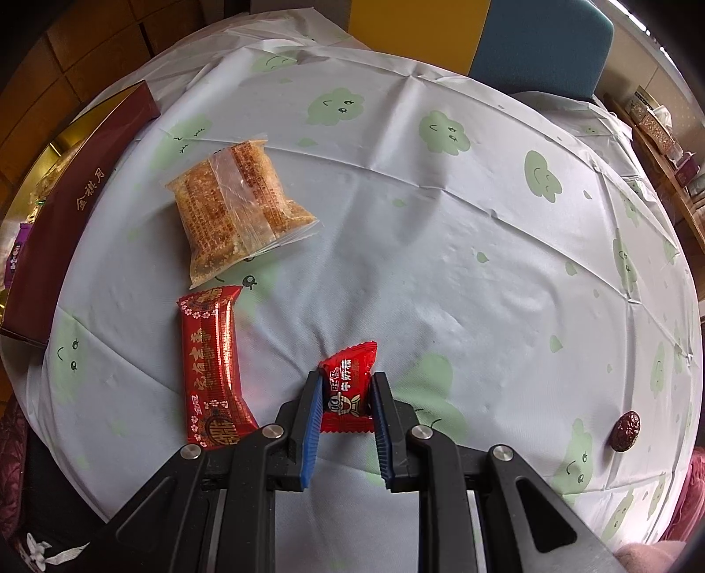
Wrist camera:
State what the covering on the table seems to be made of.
Thin plastic or vinyl
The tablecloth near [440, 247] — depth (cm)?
14.6
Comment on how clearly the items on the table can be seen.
The items on the table are reasonably sharp and evenly lit.
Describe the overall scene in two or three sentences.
A black two-jawed gripper with blue inner pads reaches over a round table covered with a pale cloth printed with green smiling shapes. A small red packet sits between its jaws, with a longer red wrapped item, a clear-wrapped golden-brown snack and a dark reddish-brown, wrinkled oval item elsewhere on the cloth. An open dark red box with a gold interior is at the left, and yellow and blue chair backs are visible at the far side.
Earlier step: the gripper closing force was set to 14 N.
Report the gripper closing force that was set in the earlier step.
14 N
